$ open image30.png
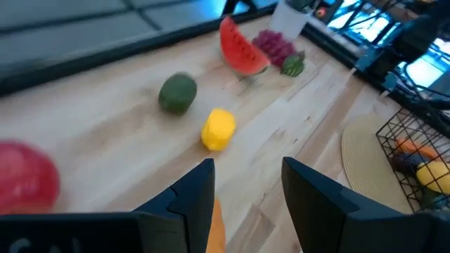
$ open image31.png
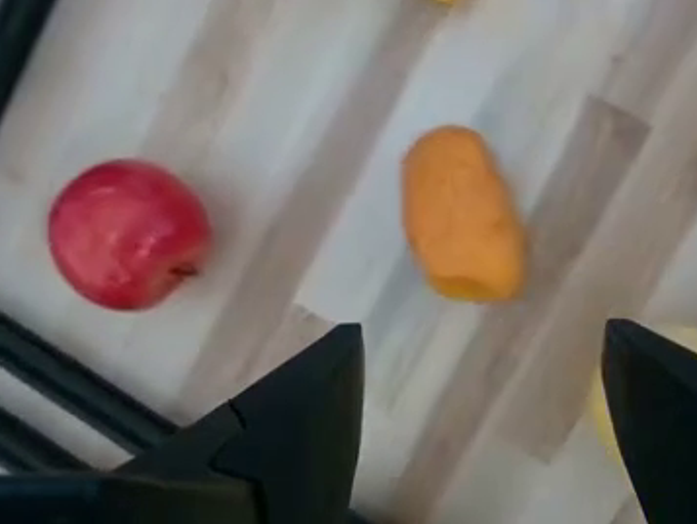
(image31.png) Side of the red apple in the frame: left.
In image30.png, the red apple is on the left.
